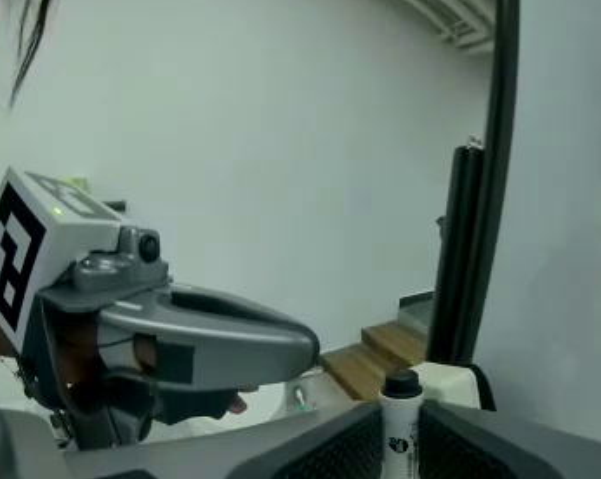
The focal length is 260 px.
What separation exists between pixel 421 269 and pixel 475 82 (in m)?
1.836

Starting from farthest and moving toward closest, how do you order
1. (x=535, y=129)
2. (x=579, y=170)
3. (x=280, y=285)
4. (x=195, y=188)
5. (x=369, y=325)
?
(x=369, y=325) → (x=280, y=285) → (x=195, y=188) → (x=535, y=129) → (x=579, y=170)

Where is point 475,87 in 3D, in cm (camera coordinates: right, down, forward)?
(146.2, -147.8, 188.8)

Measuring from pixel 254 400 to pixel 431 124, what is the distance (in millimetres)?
2084

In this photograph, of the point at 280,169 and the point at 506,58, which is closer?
the point at 506,58

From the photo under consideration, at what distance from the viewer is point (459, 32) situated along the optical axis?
1.565 m

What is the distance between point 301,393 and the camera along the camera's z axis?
1.478m

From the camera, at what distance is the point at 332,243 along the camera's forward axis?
1.667 m

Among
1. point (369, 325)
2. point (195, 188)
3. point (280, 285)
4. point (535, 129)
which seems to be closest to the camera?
point (535, 129)

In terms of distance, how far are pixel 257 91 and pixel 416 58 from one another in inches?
47.47

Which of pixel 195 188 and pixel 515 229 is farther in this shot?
pixel 195 188

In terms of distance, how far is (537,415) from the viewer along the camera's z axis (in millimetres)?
79

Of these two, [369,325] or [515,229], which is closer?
[515,229]

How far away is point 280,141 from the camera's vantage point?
4.817ft

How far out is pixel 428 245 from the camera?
1.956m

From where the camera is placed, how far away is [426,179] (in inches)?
72.75

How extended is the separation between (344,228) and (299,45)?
1.124 m

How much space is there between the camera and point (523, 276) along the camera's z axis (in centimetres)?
10.3

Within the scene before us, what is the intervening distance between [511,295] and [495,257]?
0.083 ft

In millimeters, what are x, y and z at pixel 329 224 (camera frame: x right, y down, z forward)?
(172, -92, 1639)

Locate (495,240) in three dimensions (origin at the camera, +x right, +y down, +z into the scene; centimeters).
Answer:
(11.2, -0.2, 12.4)

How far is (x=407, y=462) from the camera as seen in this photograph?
82 millimetres

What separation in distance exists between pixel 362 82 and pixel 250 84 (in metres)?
0.690
